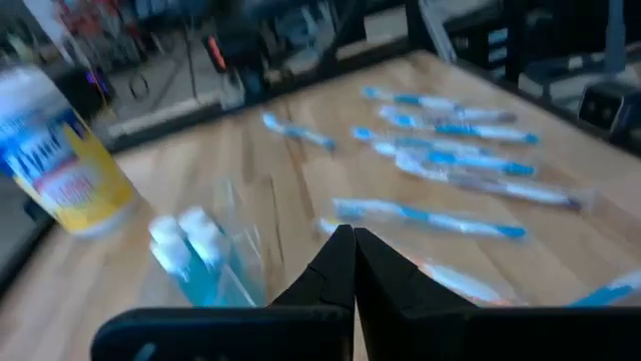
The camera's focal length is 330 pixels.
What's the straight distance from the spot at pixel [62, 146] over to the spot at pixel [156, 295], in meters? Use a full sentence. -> The Euclidean distance from the spot at pixel [62, 146] to the spot at pixel [156, 295] measures 0.235 metres.
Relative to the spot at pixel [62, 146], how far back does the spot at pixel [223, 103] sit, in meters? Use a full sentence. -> The distance from the camera to the spot at pixel [223, 103] exceeds that to the spot at pixel [62, 146] by 0.296 metres.
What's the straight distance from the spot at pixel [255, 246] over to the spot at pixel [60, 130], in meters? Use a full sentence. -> The actual distance between the spot at pixel [255, 246] and the spot at pixel [60, 130] is close to 0.296 metres.
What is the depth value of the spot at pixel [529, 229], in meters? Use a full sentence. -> In camera coordinates, the spot at pixel [529, 229] has a depth of 0.332 metres.
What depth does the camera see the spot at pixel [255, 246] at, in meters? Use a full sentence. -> The spot at pixel [255, 246] sits 0.401 metres from the camera.
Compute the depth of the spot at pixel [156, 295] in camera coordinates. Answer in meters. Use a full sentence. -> The distance between the lens and the spot at pixel [156, 295] is 0.374 metres.
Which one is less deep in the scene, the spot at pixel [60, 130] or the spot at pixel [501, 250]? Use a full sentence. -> Between the spot at pixel [60, 130] and the spot at pixel [501, 250], the lens is nearest to the spot at pixel [501, 250].
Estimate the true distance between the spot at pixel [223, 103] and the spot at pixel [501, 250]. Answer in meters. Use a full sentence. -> Between the spot at pixel [223, 103] and the spot at pixel [501, 250], the distance is 0.609 metres.
